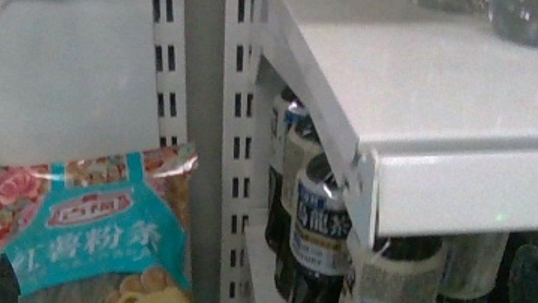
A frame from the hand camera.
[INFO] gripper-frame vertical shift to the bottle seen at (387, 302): down by 7.4 in
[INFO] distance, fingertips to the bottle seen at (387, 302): 11.1 in
